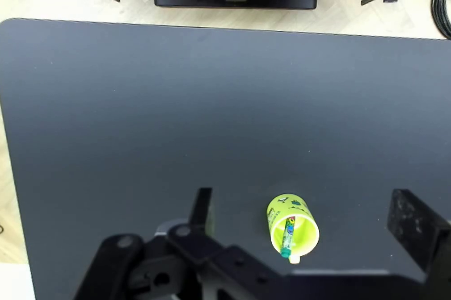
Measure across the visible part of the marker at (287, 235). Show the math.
Actual span ≈ 7.6 cm
Opposite edges: (285, 257), (290, 217)
Span in the image = √((290 − 285)² + (257 − 217)²) = 40 px
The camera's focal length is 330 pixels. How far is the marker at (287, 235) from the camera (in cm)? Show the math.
Depth = focal length × actual span / span in the image = 330 × 7.6 / 40 = 62.7 cm
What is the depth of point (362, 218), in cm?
68.8
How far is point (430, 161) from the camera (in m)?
0.653
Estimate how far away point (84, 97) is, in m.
0.598
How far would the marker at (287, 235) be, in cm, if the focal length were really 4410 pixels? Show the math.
Depth = focal length × actual span / span in the image = 4410 × 7.6 / 40 = 837.9 cm
